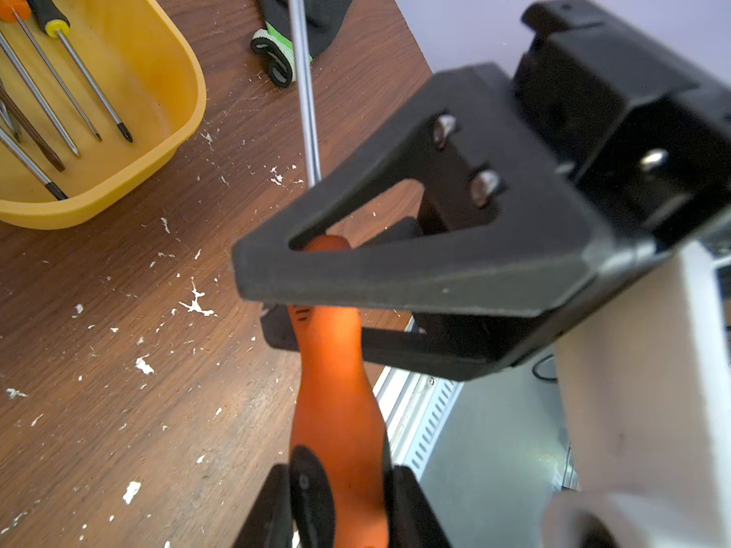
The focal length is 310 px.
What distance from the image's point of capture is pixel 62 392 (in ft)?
0.603

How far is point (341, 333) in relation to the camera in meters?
0.082

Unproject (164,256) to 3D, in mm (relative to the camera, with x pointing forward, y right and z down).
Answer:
(239, -164, -13)

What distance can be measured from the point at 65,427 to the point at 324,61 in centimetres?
42.7

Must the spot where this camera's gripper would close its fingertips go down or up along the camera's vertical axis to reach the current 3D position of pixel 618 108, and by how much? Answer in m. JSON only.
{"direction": "up", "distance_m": 0.087}

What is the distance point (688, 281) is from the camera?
0.067 meters

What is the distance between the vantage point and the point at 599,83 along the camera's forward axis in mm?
70

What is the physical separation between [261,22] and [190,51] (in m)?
0.166

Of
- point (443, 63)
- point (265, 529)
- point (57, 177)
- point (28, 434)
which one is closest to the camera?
point (265, 529)

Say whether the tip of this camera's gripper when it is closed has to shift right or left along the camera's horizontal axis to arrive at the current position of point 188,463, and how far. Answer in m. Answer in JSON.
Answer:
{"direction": "left", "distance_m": 0.132}

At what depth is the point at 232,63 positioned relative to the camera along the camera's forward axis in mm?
311

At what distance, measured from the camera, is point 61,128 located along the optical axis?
20.6cm

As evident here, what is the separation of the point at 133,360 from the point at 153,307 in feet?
0.129

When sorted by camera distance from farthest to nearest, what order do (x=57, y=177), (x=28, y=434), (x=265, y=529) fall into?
(x=57, y=177) > (x=28, y=434) > (x=265, y=529)

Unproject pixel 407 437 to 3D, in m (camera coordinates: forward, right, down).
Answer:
(0.376, 0.050, 0.190)

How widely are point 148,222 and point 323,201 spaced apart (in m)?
0.224

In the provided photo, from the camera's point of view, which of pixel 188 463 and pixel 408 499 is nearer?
pixel 408 499

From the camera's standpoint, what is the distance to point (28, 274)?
0.605 ft

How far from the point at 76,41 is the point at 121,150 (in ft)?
0.254

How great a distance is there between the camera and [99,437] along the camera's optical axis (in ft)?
0.627

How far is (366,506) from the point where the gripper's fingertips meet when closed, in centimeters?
2.4

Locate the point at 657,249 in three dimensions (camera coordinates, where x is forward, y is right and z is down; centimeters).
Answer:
(6.8, 5.9, -0.5)

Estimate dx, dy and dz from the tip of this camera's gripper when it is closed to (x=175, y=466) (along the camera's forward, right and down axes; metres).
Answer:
(0.125, -0.139, 0.081)

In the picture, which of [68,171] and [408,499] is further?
[68,171]

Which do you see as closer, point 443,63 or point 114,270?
point 114,270

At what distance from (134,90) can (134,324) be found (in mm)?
177

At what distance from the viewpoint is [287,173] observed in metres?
0.330
